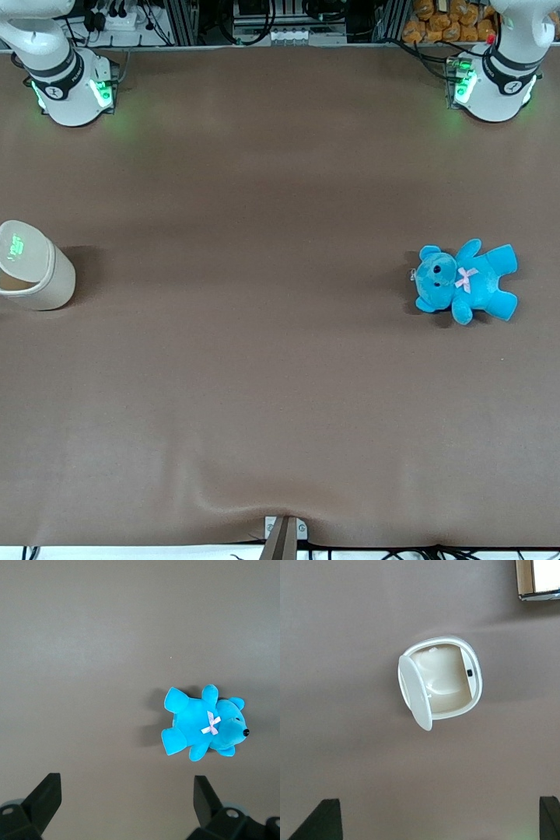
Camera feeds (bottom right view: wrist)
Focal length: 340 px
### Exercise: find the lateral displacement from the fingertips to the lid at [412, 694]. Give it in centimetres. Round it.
8 to the left

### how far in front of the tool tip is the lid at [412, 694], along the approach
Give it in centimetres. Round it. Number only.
40

